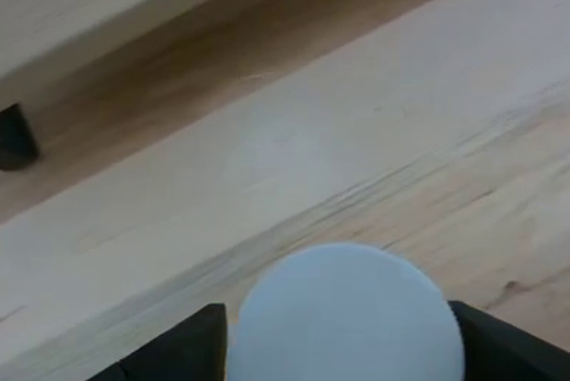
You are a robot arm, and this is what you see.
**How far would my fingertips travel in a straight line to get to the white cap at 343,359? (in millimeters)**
14 mm

